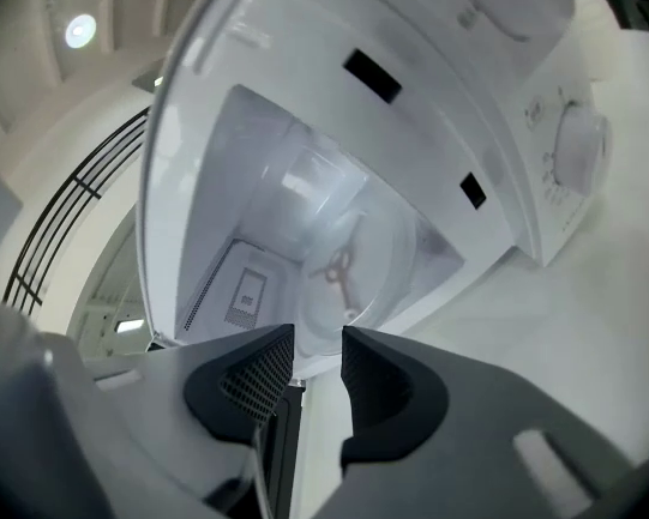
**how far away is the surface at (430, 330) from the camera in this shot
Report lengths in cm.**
17.7

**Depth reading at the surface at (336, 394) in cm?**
23.9

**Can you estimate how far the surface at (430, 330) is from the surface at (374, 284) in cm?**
8.1

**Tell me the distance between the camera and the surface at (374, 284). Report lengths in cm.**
21.5

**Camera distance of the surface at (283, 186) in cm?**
35.2

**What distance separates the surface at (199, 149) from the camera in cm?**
6.0

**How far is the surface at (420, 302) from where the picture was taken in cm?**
15.5

